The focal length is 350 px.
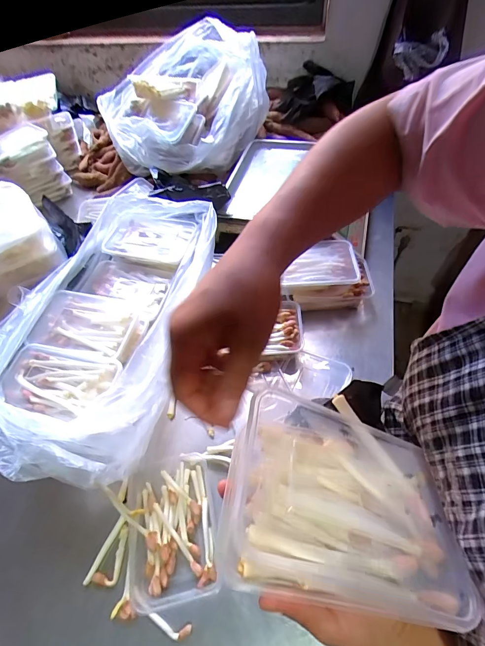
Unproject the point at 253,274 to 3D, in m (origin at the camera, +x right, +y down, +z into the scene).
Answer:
(0.007, -0.031, 0.219)

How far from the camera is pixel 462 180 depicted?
24.8cm

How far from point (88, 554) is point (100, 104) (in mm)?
952

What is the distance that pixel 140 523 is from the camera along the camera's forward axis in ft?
1.48

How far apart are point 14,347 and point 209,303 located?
0.43 m

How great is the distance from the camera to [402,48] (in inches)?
30.48

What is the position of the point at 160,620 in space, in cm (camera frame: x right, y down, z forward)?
(-9.8, 35.8, 41.6)

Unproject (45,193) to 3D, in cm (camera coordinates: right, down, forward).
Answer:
(-52.0, -34.3, 91.3)

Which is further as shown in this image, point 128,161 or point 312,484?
point 128,161

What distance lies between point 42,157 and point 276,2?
2.036 feet

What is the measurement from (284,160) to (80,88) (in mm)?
777

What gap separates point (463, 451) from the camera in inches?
9.07

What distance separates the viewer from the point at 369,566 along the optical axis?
0.23m

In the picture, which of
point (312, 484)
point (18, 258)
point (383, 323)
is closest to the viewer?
point (312, 484)

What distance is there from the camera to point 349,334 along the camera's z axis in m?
0.67

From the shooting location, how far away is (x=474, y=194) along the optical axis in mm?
248

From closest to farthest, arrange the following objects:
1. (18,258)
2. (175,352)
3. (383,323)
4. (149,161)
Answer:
(175,352) → (18,258) → (383,323) → (149,161)

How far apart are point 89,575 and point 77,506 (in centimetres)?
10.7

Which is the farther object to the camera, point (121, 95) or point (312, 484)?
point (121, 95)

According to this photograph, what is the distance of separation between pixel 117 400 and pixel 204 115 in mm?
726

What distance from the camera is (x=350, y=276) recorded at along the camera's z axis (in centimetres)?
63.0

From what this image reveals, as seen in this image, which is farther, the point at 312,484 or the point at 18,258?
the point at 18,258

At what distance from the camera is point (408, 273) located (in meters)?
1.55
